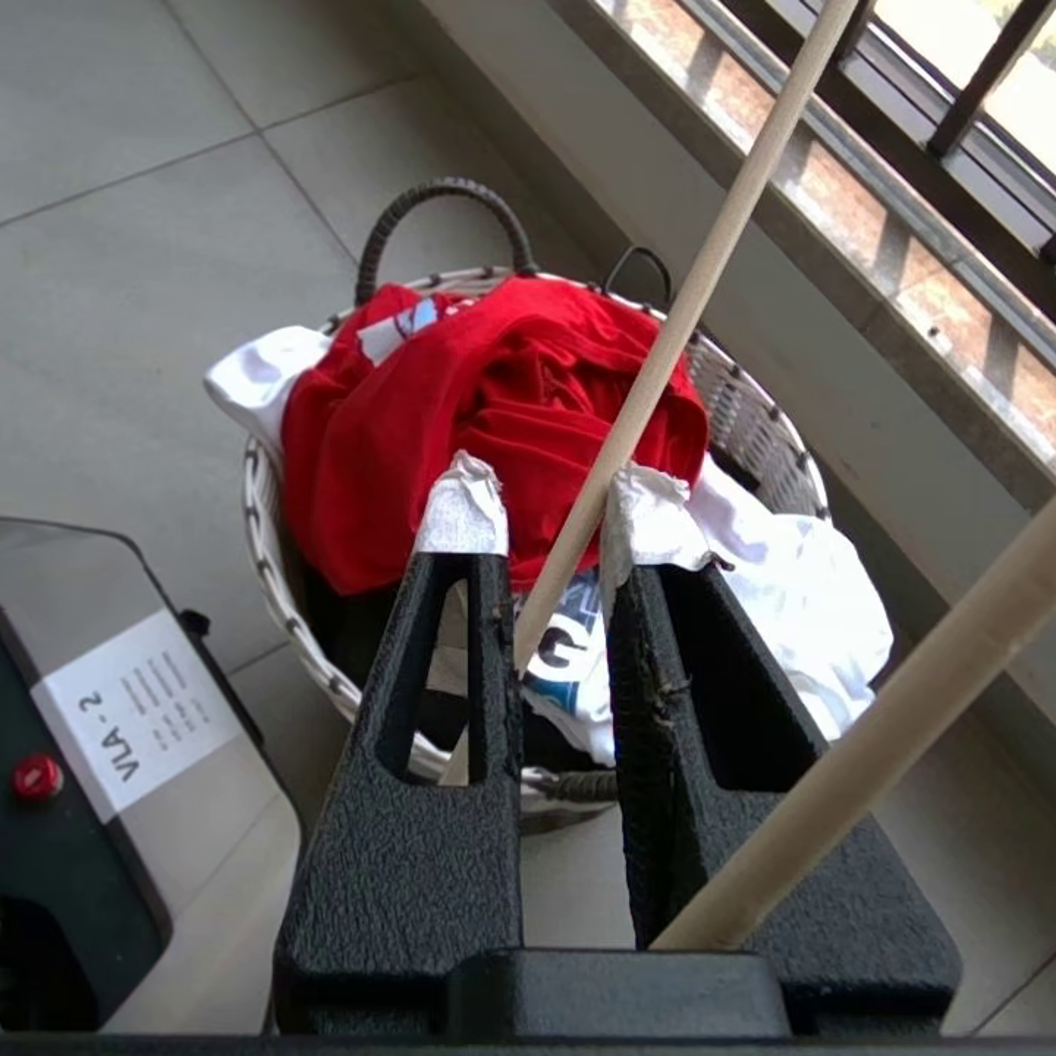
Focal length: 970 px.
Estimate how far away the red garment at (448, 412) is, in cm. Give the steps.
True size: about 20.0 cm
Edge pixels: (360, 592), (516, 278)
Size in pixels = sqrt((516 - 360)^2 + (592 - 278)^2) = 351 px
Distance = focal length * true size / size in pixels = 970 * 20.0 / 351 = 55.3 cm
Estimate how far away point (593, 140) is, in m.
1.01
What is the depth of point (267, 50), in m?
1.18
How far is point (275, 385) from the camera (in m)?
0.59
